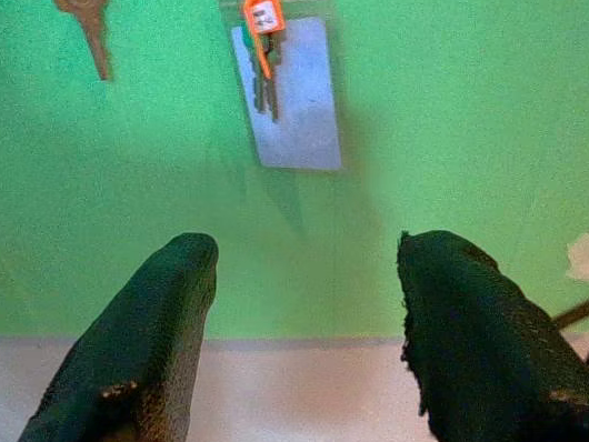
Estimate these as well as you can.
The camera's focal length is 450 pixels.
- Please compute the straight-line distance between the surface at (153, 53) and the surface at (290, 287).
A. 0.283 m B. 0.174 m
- B
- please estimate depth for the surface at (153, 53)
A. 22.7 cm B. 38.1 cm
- A
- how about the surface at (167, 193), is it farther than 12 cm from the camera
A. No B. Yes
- B
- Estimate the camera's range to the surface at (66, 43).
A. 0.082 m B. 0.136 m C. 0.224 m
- C
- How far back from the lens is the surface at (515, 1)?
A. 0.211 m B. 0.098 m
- A
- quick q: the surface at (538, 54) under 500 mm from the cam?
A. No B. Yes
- B
